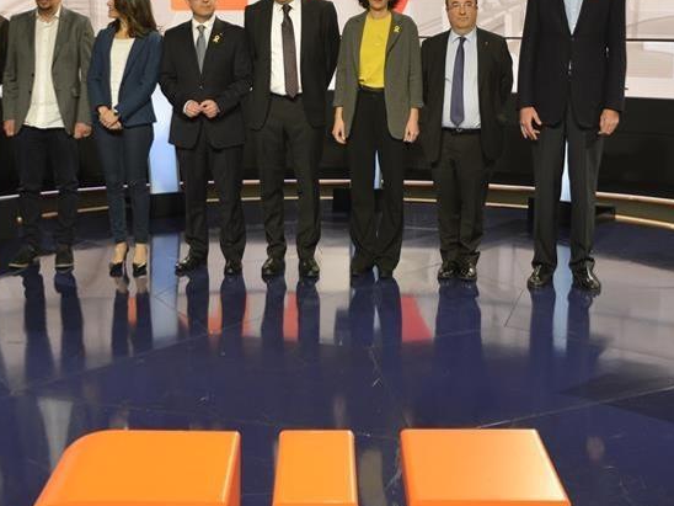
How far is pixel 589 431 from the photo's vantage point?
15.3 feet

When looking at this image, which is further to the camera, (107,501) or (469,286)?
(469,286)

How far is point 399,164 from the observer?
22.8 feet

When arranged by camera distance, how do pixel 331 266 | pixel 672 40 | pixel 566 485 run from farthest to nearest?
pixel 672 40 > pixel 331 266 > pixel 566 485

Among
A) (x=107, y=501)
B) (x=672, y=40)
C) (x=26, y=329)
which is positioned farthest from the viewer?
(x=672, y=40)

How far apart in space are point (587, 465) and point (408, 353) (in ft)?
4.81

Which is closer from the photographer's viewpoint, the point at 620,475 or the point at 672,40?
the point at 620,475

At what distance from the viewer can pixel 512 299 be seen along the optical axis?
260 inches

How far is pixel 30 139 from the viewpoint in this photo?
23.4ft

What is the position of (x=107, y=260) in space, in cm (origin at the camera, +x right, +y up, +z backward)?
(-140, -5, -748)

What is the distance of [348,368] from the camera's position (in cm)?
543

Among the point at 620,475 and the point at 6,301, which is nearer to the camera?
the point at 620,475

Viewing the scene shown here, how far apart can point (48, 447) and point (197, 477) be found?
5.58 ft

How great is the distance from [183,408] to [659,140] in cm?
671

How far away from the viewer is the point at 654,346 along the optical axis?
578cm

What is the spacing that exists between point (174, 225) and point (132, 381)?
11.3ft

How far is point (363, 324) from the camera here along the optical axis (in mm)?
6114

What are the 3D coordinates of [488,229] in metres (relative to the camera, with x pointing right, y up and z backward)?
(1.04, 0.16, -8.44)

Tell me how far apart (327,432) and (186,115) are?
392 centimetres

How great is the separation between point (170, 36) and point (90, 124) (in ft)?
2.28

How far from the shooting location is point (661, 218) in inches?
353

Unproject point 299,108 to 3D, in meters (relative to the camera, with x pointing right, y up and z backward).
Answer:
(-0.21, 0.79, -6.80)

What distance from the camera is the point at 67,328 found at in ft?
19.7
